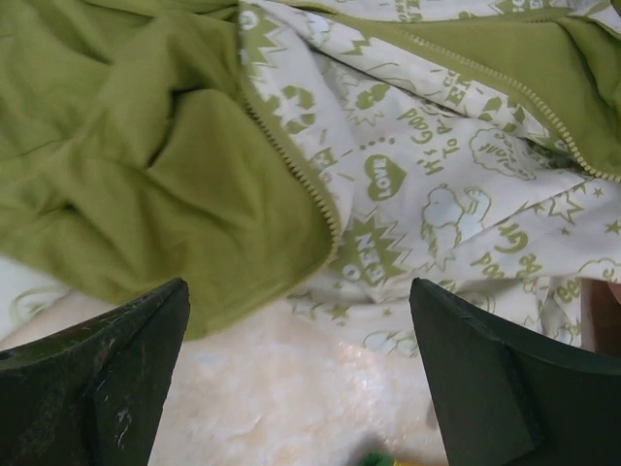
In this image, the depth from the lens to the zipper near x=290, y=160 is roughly 21.2 cm.
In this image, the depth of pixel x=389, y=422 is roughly 25.5 cm.
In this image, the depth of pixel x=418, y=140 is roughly 23.8 cm.
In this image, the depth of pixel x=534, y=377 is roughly 7.1 cm.
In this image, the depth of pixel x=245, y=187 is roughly 21.4 cm.
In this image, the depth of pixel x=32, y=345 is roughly 8.4 cm.
